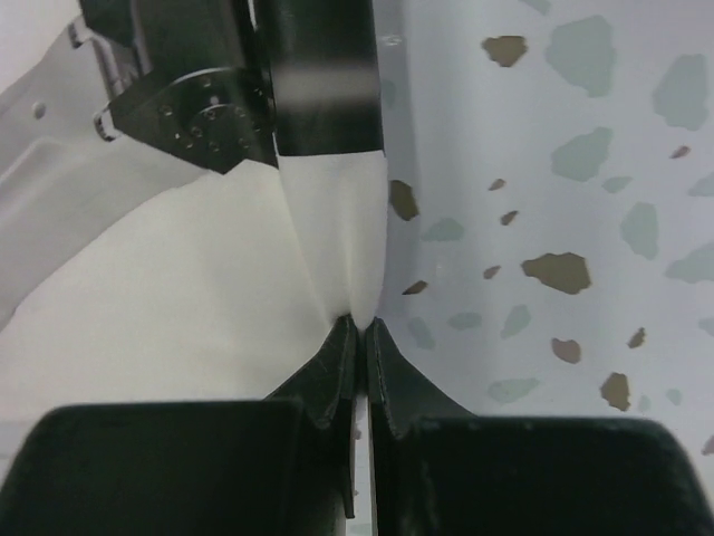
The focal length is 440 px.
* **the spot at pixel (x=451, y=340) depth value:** 162 millimeters
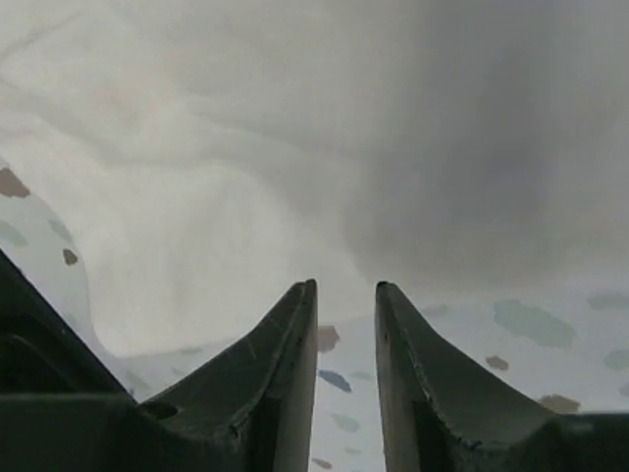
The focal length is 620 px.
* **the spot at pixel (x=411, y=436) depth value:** 68 millimeters
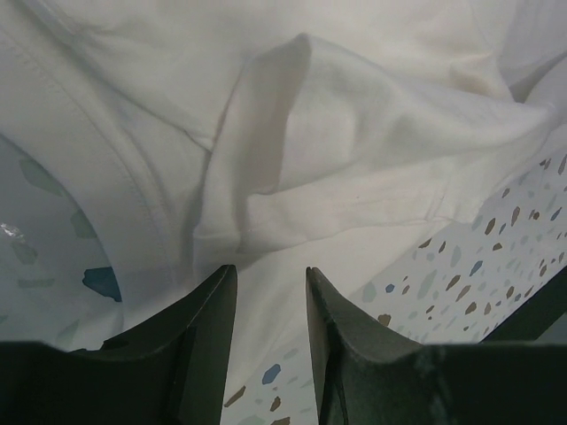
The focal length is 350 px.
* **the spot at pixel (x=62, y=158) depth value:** 112 millimeters
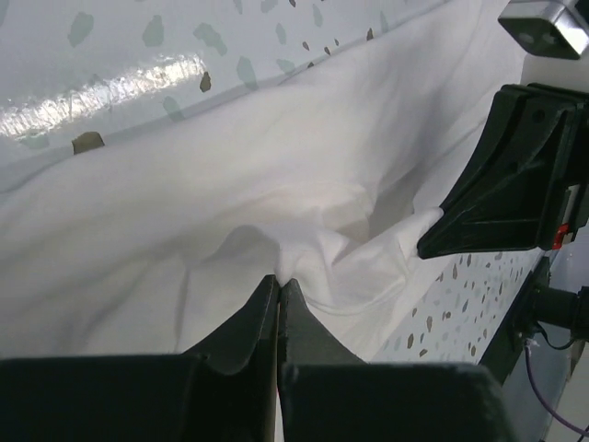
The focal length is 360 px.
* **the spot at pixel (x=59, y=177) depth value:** 144 millimeters
